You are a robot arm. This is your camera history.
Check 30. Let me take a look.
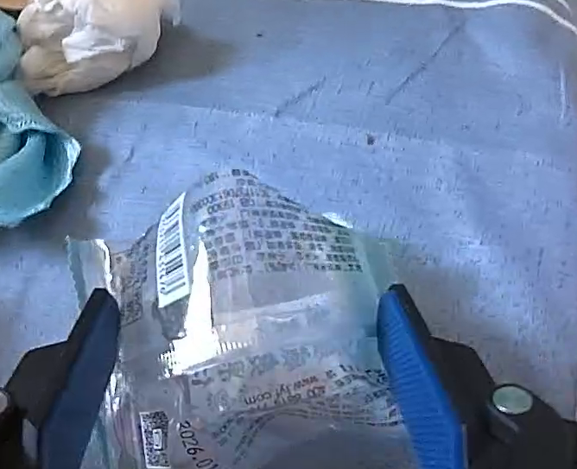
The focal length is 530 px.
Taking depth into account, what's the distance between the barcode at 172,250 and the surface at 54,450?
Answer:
0.054m.
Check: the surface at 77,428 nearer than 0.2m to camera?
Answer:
Yes.
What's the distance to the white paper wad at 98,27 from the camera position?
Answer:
0.183m.
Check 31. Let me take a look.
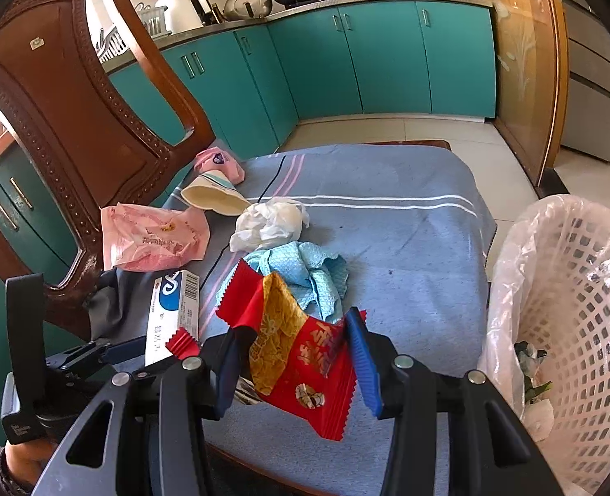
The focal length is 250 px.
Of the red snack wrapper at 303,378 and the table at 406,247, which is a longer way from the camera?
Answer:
The table.
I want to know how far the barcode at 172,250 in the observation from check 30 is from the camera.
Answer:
0.114m.
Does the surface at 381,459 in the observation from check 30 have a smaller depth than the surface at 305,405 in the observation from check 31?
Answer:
No.
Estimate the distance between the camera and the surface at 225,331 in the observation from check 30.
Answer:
0.102m.
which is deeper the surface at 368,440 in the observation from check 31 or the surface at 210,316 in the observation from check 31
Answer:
The surface at 210,316 in the observation from check 31.
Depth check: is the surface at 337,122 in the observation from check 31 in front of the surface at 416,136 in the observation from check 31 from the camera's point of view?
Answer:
No.
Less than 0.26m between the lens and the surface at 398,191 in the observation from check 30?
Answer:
Yes.
